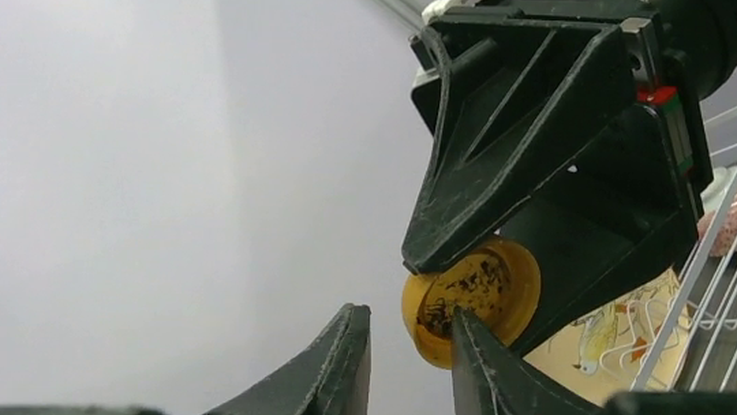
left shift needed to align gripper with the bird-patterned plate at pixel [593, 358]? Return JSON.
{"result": false}

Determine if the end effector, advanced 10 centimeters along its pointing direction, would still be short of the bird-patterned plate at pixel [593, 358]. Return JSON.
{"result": true}

